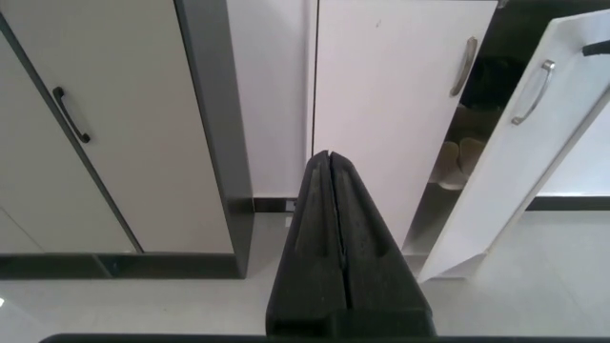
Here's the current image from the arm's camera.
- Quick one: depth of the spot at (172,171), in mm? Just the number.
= 637
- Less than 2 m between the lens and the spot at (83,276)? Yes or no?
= Yes
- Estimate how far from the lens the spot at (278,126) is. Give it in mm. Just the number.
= 921
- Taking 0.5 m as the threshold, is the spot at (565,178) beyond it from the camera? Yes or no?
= Yes
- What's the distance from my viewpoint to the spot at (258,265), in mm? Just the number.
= 1016
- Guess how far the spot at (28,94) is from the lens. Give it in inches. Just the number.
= 20.7
